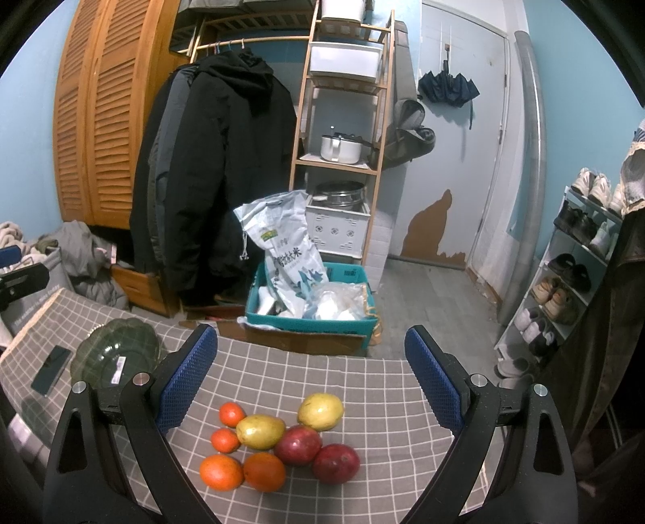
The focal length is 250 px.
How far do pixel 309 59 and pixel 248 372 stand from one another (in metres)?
0.878

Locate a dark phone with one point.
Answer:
[51,369]

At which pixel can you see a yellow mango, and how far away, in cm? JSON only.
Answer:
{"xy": [320, 410], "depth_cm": 34.4}

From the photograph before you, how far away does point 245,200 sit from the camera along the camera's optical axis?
68.4 centimetres

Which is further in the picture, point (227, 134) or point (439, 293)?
point (439, 293)

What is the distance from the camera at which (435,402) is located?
0.074 m

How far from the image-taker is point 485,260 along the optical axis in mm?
1525

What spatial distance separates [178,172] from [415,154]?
0.774 m

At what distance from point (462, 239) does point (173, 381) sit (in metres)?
1.972

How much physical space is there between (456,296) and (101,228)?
6.835 feet

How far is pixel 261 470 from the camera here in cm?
24.3

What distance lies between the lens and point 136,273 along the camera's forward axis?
0.889 m

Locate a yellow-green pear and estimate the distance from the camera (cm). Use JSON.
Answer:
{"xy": [260, 431], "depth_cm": 30.1}

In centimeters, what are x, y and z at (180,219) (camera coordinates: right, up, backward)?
(-35.9, 11.5, -60.7)

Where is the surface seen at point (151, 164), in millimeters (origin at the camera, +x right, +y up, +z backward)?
(-481, 289, -593)

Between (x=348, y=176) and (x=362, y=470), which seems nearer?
(x=362, y=470)

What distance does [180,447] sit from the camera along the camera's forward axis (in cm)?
27.4

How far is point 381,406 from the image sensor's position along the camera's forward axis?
0.407 m

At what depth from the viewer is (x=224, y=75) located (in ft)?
1.837

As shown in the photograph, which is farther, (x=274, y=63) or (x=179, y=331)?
(x=274, y=63)
